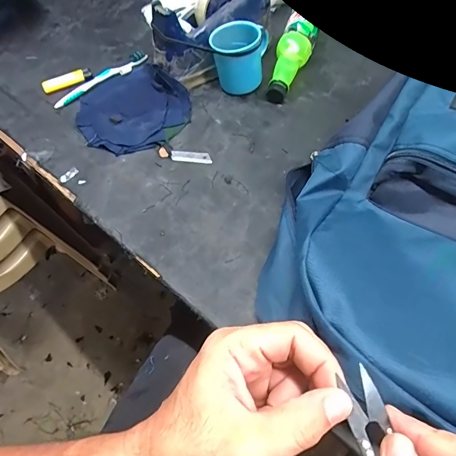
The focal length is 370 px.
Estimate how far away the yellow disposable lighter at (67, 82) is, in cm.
61.1
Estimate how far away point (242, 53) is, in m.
0.528
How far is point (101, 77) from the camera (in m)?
0.602
